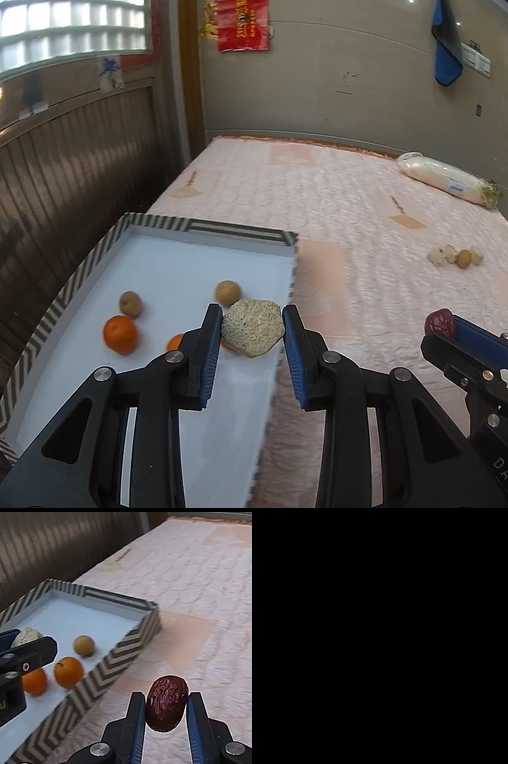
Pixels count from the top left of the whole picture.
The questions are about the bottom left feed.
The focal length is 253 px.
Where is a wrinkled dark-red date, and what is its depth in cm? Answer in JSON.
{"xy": [166, 709], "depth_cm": 10.9}
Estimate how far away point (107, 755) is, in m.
0.074
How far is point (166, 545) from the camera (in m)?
0.516
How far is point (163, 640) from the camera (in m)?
0.287
